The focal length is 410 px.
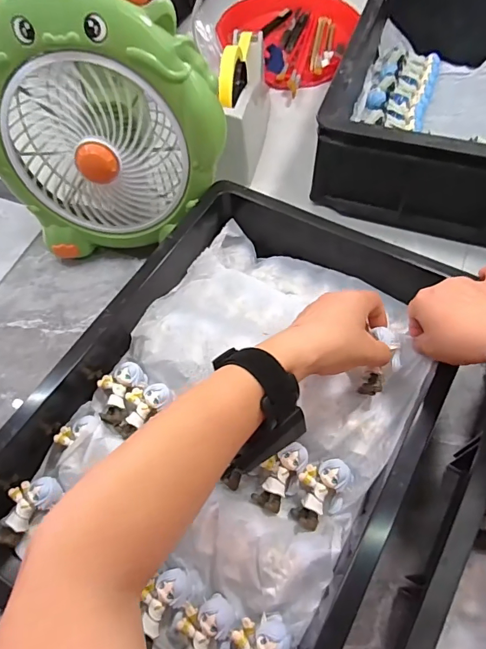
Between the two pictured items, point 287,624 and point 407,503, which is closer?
point 287,624

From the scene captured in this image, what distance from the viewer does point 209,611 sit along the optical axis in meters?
0.285

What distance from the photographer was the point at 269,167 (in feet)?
2.098

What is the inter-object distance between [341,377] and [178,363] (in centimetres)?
15.9

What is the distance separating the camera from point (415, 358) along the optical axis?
403mm

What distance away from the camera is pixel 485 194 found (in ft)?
1.634

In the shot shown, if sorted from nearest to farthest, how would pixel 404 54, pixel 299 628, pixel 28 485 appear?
pixel 299 628 < pixel 28 485 < pixel 404 54

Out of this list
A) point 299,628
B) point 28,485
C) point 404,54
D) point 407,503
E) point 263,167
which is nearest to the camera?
point 299,628

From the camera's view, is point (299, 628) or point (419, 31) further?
point (419, 31)

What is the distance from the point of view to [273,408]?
0.268m

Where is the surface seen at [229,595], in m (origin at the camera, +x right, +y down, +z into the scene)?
(-0.011, 0.217, 0.302)

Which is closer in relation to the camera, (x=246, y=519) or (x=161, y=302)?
(x=246, y=519)

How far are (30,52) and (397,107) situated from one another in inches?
19.56

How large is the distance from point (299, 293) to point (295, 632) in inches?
12.98

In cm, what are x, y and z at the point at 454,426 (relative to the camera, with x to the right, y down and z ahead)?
(22.1, 10.7, 42.0)

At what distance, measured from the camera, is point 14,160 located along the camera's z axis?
446 millimetres

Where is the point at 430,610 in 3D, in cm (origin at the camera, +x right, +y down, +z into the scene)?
(12.8, 19.4, 25.6)

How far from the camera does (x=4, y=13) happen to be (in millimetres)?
360

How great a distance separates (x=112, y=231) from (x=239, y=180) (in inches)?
7.34

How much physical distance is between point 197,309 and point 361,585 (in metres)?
0.299

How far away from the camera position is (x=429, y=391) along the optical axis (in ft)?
1.149

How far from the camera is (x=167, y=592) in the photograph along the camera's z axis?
0.292m

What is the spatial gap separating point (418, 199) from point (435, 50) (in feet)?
1.147
